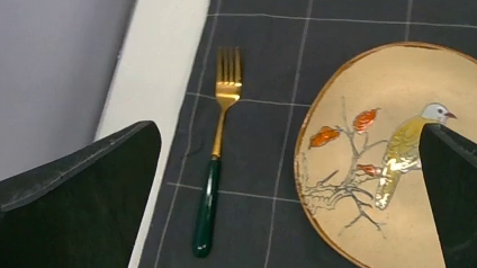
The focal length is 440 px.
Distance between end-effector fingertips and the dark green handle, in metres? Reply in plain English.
I estimate 0.270 metres.
